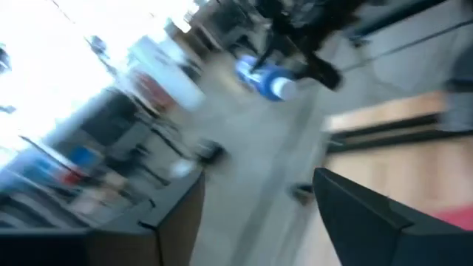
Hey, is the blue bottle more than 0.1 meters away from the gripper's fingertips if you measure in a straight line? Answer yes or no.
yes
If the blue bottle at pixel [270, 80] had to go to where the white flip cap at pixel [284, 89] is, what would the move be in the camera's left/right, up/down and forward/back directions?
right 0.018 meters, down 0.016 meters and back 0.018 meters
